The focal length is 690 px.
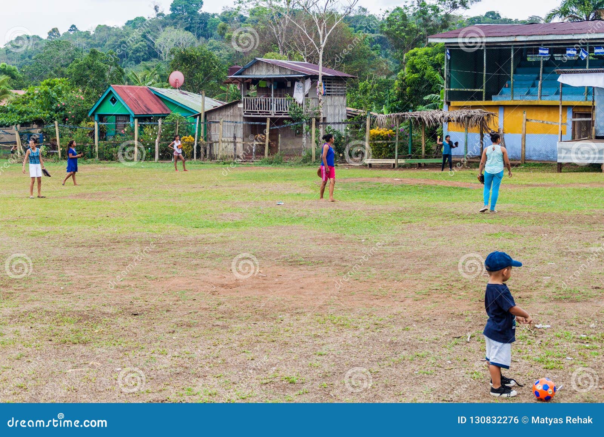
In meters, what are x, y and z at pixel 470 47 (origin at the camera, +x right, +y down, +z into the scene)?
(7.26, -7.39, 29.88)

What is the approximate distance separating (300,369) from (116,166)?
26443 mm

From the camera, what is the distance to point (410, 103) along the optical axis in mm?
36125

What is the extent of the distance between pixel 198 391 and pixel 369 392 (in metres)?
1.31

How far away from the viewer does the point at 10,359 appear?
20.0 ft

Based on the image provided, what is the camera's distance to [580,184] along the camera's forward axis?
19.5 metres

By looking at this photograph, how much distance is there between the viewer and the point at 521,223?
1277 centimetres

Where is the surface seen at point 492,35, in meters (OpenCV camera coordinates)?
(7.88, -7.57, 28.70)

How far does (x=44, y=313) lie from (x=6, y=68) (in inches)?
2103

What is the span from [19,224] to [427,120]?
17122 millimetres

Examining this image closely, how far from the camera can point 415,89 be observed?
118ft

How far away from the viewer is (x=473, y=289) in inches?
328

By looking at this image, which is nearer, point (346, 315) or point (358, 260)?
point (346, 315)

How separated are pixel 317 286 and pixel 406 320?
1.75 metres

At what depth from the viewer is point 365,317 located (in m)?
7.30

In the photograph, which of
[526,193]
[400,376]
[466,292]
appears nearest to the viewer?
[400,376]

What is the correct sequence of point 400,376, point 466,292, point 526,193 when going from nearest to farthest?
1. point 400,376
2. point 466,292
3. point 526,193

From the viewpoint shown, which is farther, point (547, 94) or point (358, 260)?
point (547, 94)

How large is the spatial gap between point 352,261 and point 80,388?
5.23 m

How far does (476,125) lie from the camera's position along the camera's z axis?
2620 cm

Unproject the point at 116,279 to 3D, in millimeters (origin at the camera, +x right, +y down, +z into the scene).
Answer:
(-2434, 802, 9086)

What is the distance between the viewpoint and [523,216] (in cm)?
1362
